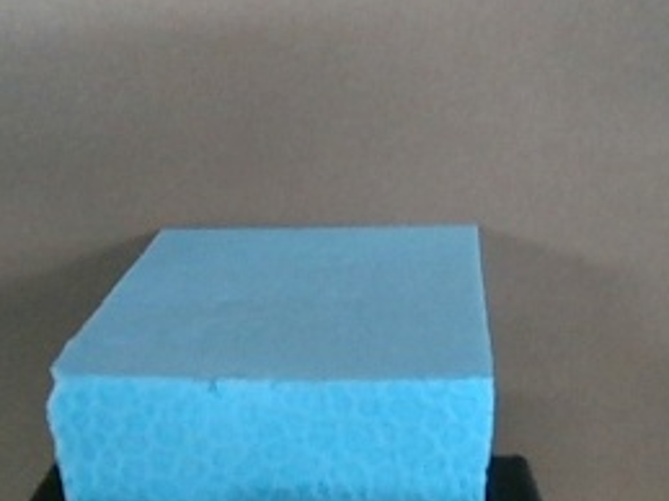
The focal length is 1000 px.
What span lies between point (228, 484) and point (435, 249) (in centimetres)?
5.6

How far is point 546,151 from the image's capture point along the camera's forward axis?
0.585 ft

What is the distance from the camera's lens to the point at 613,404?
7.61 inches

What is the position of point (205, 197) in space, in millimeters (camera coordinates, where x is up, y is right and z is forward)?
(10, -24, 188)

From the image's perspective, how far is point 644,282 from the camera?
18.5 cm

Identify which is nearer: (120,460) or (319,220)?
(120,460)

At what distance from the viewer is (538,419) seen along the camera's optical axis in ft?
0.643

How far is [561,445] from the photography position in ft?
0.647

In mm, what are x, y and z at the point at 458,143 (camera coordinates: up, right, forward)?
(20, 22, 180)

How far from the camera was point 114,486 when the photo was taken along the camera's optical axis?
0.133 metres

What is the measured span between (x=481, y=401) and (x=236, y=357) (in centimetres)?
3.2

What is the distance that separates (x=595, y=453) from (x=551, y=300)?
0.033 meters

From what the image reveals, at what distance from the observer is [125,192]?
0.189 metres

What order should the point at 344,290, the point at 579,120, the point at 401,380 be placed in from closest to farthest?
the point at 401,380, the point at 344,290, the point at 579,120

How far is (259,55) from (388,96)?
0.080ft

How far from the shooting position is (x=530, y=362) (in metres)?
0.192

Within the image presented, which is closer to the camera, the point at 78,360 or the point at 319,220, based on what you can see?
the point at 78,360

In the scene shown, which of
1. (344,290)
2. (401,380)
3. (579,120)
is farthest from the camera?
(579,120)

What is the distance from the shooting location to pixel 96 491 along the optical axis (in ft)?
0.438

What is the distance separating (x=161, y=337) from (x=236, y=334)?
0.033 ft

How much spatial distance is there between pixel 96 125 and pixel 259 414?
8.1cm

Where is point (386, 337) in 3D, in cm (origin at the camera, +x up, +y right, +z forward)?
(-1.1, 0.7, 13.6)

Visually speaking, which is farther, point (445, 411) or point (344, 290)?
point (344, 290)
